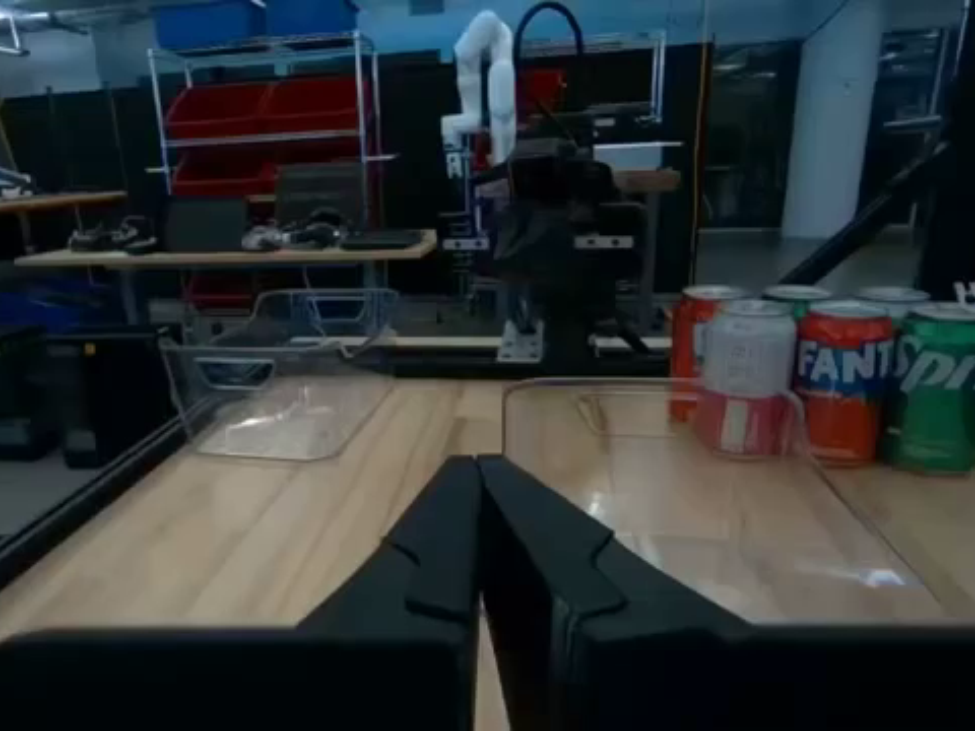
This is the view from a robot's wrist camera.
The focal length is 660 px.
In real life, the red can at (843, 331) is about 5.0 inches long.
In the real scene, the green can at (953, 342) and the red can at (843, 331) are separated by 2.7 inches, point to point.
